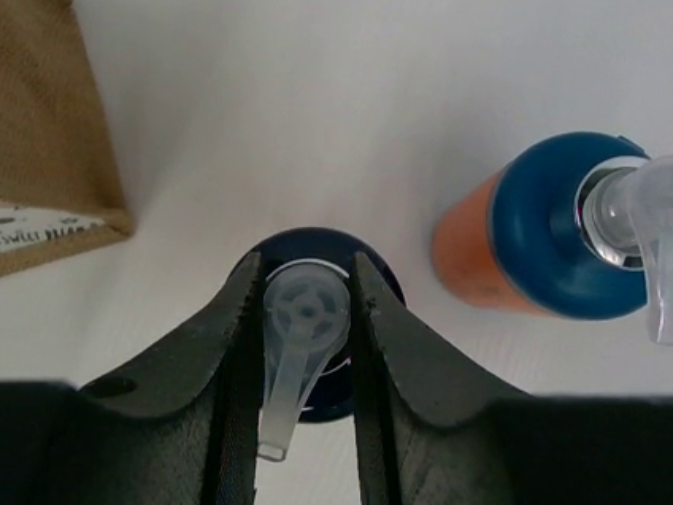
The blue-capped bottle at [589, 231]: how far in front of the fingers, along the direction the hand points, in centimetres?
0.9 centimetres.
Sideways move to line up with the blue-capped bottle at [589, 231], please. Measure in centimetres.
7.0 centimetres right.
